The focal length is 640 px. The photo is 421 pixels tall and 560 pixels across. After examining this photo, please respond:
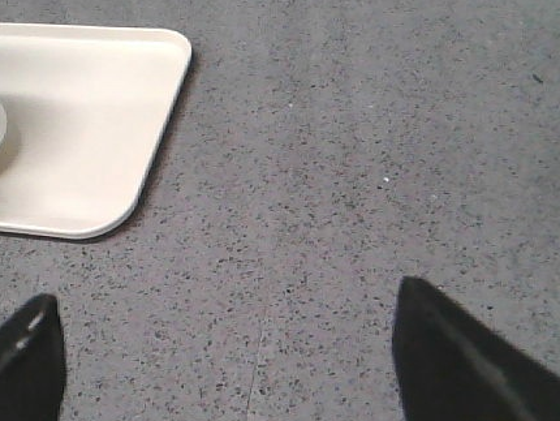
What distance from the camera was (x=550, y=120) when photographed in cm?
45.3

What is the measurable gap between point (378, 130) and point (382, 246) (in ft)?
0.331

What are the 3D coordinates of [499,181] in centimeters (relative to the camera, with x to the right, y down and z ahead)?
(13.7, -1.9, 41.9)

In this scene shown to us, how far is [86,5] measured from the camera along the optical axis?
578 millimetres

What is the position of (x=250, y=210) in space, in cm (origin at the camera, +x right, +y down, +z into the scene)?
(-1.9, 0.0, 41.0)

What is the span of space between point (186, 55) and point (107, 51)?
0.241 feet

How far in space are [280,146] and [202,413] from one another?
192 millimetres

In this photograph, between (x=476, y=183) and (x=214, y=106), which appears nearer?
(x=476, y=183)

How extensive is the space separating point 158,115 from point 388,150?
6.67 inches

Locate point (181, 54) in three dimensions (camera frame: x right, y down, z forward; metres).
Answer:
(-0.080, -0.128, 0.514)

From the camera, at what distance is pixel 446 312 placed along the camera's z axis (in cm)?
10.3

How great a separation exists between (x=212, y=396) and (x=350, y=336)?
79mm

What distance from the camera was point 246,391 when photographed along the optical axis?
33.3 centimetres

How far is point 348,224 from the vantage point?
1.314ft

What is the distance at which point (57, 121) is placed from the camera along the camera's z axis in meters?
0.470

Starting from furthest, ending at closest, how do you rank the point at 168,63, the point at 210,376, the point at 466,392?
1. the point at 168,63
2. the point at 210,376
3. the point at 466,392

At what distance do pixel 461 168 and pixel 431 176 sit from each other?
0.067 feet

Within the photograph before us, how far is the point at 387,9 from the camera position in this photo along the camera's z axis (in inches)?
21.63

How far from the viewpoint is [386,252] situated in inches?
15.19

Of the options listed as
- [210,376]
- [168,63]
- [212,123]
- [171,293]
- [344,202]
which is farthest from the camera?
[168,63]

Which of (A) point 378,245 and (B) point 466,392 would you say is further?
(A) point 378,245

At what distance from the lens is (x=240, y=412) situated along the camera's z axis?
326 millimetres
